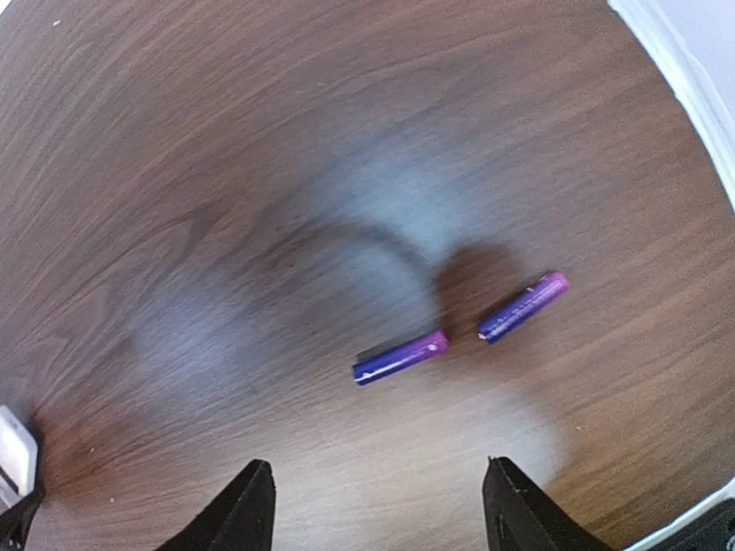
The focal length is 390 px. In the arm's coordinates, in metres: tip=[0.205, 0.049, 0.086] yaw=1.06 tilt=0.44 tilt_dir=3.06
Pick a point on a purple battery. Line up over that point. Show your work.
Purple battery: pixel (552, 286)
Where the gripper would land: (413, 391)
Gap right in the image ≈ 0.060 m
Gap up in the image ≈ 0.048 m
Image right, in the arm's axes = (cos(yaw), sin(yaw)) = (cos(1.06), sin(1.06)) = (0.489, 0.872)
Image up, in the arm's axes = (-sin(yaw), cos(yaw)) = (-0.872, 0.489)
Move = gap right × image right + gap up × image up = 0.060 × (0.489, 0.872) + 0.048 × (-0.872, 0.489) = (-0.013, 0.076) m
Target = tip + move = (0.205, 0.049) + (-0.013, 0.076) = (0.192, 0.125) m
Distance to move = √((-0.013)² + 0.076²) = 0.077 m
Lined up to begin with (within 0.02 m)? 0.077 ≥ 0.02, so no
